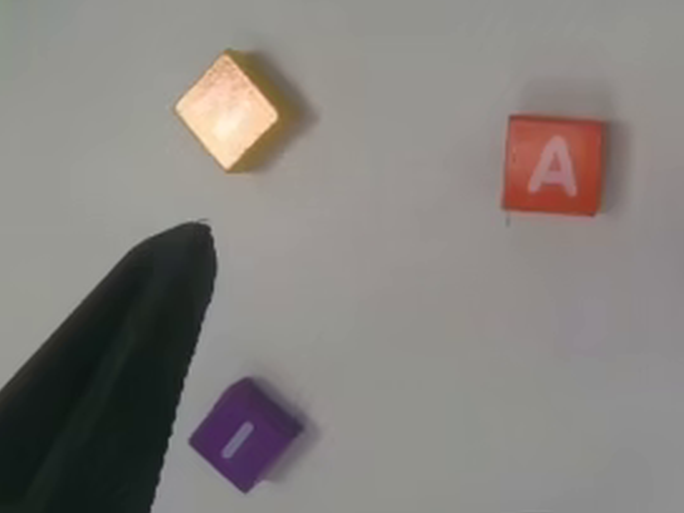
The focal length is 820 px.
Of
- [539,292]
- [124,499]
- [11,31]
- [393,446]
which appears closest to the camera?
[124,499]

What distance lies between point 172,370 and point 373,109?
185 millimetres

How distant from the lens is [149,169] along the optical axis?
0.314 metres

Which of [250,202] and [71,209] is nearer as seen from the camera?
[250,202]

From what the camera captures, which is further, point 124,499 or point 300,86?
point 300,86

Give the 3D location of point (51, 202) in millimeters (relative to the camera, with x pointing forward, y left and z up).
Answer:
(330, 109, 20)

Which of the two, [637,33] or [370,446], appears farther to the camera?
[370,446]

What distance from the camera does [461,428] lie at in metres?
0.286

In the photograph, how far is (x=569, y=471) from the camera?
27.5cm

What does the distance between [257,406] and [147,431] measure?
0.652 feet

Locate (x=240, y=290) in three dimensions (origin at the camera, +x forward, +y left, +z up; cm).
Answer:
(30.8, 3.6, -1.3)

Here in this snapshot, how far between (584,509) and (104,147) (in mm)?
219

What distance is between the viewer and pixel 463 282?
0.279 meters

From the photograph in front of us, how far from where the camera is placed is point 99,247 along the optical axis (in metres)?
0.325

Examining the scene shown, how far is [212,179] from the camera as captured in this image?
1.003 feet

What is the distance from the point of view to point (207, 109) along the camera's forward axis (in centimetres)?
28.4

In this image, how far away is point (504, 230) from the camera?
0.894ft

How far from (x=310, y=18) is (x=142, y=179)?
87 mm

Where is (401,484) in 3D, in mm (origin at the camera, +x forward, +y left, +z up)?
(297, -23, -84)

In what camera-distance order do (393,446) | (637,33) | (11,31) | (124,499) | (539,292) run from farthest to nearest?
(11,31)
(393,446)
(539,292)
(637,33)
(124,499)

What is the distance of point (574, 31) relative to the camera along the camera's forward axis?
0.842 feet

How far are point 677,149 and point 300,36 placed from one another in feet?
0.433

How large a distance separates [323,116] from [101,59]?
0.088 m
